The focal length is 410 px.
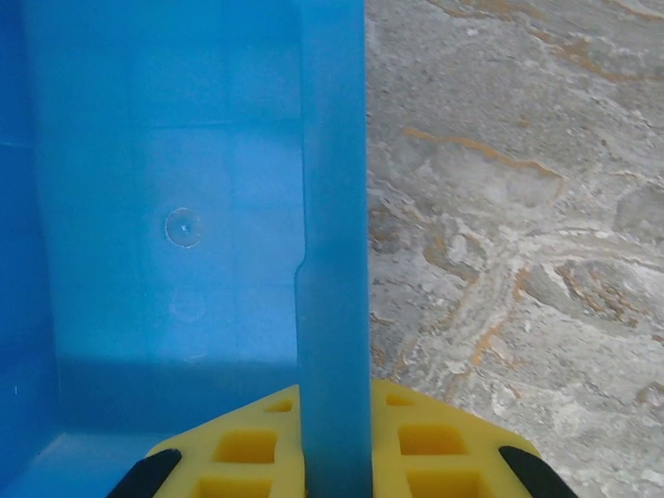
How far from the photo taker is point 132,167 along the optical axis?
0.566ft

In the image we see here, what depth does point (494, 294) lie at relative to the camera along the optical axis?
0.170m

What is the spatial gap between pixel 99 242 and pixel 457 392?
0.556 ft

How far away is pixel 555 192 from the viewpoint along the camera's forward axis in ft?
0.537

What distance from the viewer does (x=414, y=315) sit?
17.3 cm

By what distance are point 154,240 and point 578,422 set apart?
200mm

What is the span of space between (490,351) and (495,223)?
5.4 cm

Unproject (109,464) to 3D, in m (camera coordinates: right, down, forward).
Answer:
(-0.094, 0.090, 0.168)

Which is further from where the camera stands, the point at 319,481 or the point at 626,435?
the point at 626,435

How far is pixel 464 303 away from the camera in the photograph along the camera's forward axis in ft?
0.561

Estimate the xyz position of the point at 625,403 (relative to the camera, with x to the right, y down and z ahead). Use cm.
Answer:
(12.4, 6.6, 17.1)

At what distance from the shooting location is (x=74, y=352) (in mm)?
181

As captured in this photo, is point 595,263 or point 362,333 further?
point 595,263

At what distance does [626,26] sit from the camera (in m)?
0.156

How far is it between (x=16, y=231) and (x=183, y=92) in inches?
3.49

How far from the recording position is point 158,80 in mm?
167

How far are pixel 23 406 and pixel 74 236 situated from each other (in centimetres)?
7.3

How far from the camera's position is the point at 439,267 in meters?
0.170

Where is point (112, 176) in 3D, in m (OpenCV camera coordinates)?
(-0.095, -0.031, 0.174)

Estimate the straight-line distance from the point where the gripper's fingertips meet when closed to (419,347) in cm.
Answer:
8.9

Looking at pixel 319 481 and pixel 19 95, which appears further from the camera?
pixel 19 95

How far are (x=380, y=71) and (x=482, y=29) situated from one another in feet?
0.142

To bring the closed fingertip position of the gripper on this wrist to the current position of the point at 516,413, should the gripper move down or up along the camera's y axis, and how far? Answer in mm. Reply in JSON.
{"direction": "down", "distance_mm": 36}

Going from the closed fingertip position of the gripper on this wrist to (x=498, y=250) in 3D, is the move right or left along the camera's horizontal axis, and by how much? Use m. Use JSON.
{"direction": "right", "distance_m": 0.067}

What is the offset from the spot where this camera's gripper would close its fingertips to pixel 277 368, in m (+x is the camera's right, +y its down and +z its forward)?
(-0.025, 0.016, 0.082)
